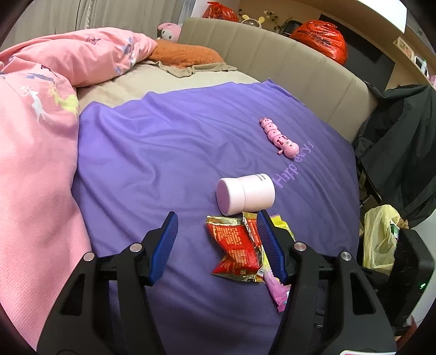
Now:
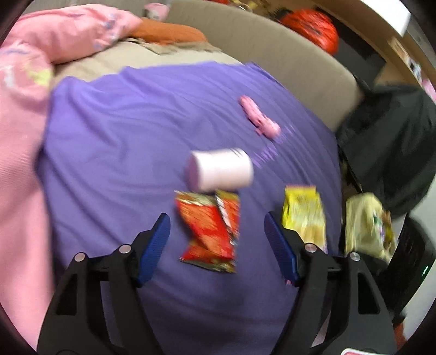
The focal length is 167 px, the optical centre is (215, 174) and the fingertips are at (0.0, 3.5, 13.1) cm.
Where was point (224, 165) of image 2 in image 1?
[250, 188]
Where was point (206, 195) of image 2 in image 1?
[234, 217]
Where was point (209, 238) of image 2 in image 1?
[236, 253]
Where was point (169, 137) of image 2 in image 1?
[198, 163]
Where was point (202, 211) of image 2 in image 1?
[230, 230]
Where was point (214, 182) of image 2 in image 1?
[241, 205]
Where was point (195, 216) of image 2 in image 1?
[224, 235]
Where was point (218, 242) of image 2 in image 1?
[244, 255]
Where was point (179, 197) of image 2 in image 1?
[212, 220]
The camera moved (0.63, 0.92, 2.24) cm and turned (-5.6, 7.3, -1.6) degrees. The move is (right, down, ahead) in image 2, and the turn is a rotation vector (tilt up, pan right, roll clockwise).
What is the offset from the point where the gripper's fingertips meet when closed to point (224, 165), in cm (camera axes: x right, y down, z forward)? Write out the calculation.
In image 1: (250, 188)
Lens distortion: small
Corrected for the turn = (250, 188) rotated by (5.6, -7.3, 1.6) degrees = (228, 172)
Parallax in y = 172 − 165 = 7 px, too small to triangulate
Estimated depth ≈ 18.7 cm
Right of the camera = (x − centre x) × depth / focal length = (224 − 215) × 18.7 / 167 = 1.0 cm
Down from the camera = (y − centre y) × depth / focal length = (165 − 174) × 18.7 / 167 = -1.0 cm
From the fingertips = (right, down, depth) − fingertips = (1.0, -1.0, 18.7) − (0.0, 3.5, 13.1) = (1.0, -4.5, 5.6) cm
Would closing now pinch that exact spot? no
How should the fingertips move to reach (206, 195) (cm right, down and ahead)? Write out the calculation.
In image 1: (234, 217)
Lens distortion: small
Corrected for the turn = (234, 217) rotated by (5.6, -7.3, 1.6) degrees = (212, 200)
Parallax in x = 212 − 206 = 6 px, too small to triangulate
Estimated depth ≈ 17.7 cm
Right of the camera = (x − centre x) × depth / focal length = (206 − 215) × 17.7 / 167 = -1.0 cm
Down from the camera = (y − centre y) × depth / focal length = (195 − 174) × 17.7 / 167 = 2.2 cm
From the fingertips = (right, down, depth) − fingertips = (-1.0, 2.2, 17.7) − (0.0, 3.5, 13.1) = (-1.0, -1.3, 4.6) cm
Would closing now pinch that exact spot? no
